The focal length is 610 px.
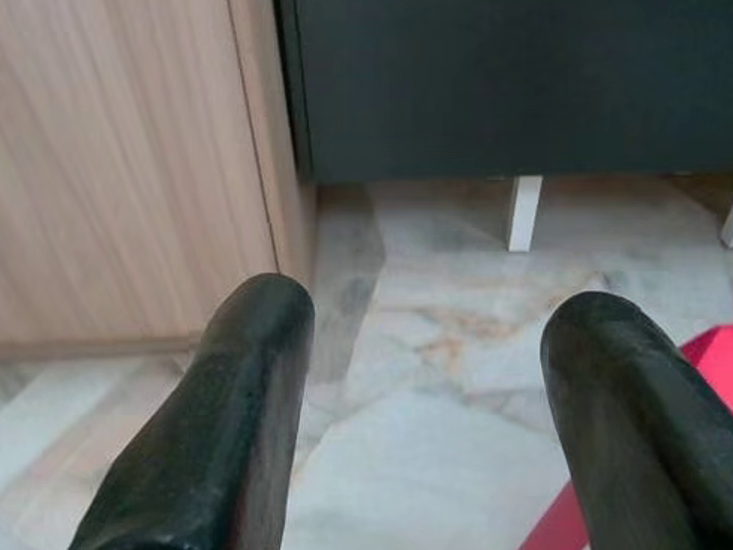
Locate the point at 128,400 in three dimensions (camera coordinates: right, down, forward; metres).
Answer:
(-0.339, 0.180, 0.865)

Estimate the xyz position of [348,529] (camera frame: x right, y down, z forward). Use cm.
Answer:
(-2.2, 30.5, 71.4)

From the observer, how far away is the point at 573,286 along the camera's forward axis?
1.021 m

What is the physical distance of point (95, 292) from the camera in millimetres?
777

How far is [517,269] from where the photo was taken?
41.74 inches

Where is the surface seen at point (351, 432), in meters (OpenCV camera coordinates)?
(-0.021, 0.215, 0.819)

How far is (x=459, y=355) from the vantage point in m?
0.916

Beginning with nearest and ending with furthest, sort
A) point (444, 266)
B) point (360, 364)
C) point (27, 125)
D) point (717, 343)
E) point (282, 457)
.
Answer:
point (282, 457) → point (717, 343) → point (27, 125) → point (360, 364) → point (444, 266)

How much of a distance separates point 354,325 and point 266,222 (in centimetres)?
31.0

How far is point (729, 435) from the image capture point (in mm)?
63

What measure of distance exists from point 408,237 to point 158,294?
507 millimetres

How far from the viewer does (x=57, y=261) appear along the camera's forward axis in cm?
74.2

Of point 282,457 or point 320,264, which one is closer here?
point 282,457

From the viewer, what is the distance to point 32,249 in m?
0.728

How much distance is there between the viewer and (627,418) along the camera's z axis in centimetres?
7.2

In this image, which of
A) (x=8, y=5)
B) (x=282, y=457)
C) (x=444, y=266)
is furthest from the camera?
(x=444, y=266)

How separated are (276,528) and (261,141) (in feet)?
1.959

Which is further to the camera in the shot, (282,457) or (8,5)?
(8,5)

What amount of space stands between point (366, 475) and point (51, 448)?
0.424 metres

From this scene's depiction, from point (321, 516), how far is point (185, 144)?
0.458 metres

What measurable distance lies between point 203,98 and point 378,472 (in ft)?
1.612

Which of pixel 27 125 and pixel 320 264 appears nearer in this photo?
pixel 27 125

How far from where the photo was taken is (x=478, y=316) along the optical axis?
97.8 cm
